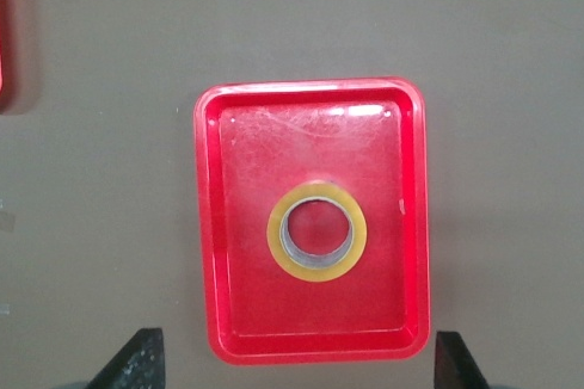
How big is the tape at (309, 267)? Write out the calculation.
True size ≈ 11.3 cm
Opposite edges: (316, 181), (316, 281)
Size in pixels = 281 − 181 = 100 px
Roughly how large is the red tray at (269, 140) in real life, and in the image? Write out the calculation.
True size ≈ 33.3 cm
Opposite edges: (307, 82), (319, 361)
Size in pixels = √((319 − 307)² + (361 − 82)²) = 279 px
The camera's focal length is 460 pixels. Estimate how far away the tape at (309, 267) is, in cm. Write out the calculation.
Depth = focal length × true size / size in pixels = 460 × 11.3 / 100 = 52.0 cm
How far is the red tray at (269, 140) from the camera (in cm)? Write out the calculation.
Depth = focal length × true size / size in pixels = 460 × 33.3 / 279 = 54.9 cm
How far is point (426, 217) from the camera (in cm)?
55.4
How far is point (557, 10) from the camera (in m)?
0.552
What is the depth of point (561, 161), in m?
0.565
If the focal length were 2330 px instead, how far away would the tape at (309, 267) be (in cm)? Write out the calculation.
Depth = focal length × true size / size in pixels = 2330 × 11.3 / 100 = 263.3 cm
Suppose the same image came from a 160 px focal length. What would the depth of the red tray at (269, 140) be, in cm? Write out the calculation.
Depth = focal length × true size / size in pixels = 160 × 33.3 / 279 = 19.1 cm
